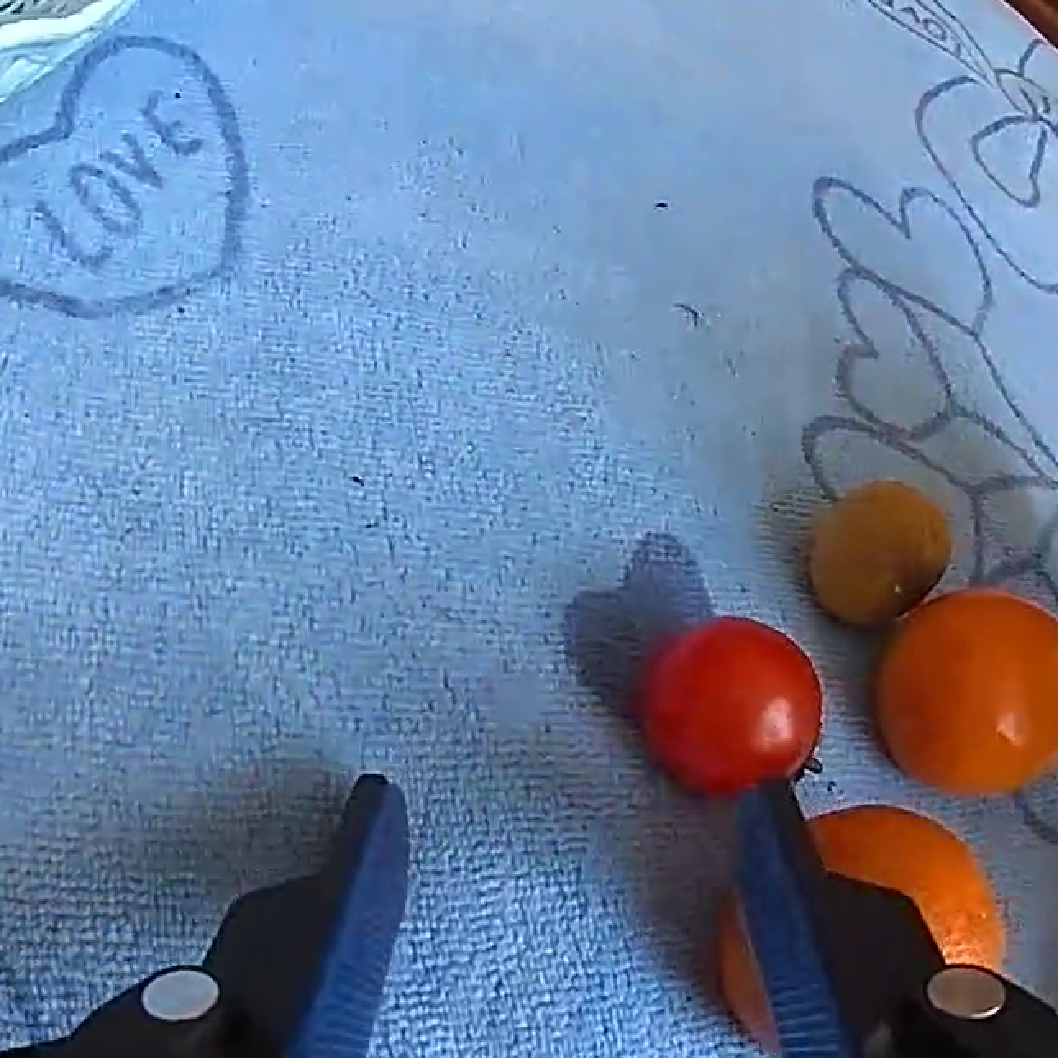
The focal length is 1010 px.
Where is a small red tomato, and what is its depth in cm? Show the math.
Position in the image: (725, 696)
Edges: (642, 725), (818, 681)
Size in the image = sqrt((818 - 642)**2 + (725 - 681)**2) = 181 px
True size ~ 2.7 cm
Depth = focal length * true size / size in the image = 1010 * 2.7 / 181 = 15.1 cm
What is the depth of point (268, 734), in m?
0.127
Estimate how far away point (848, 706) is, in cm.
17.6
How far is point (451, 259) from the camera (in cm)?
19.0
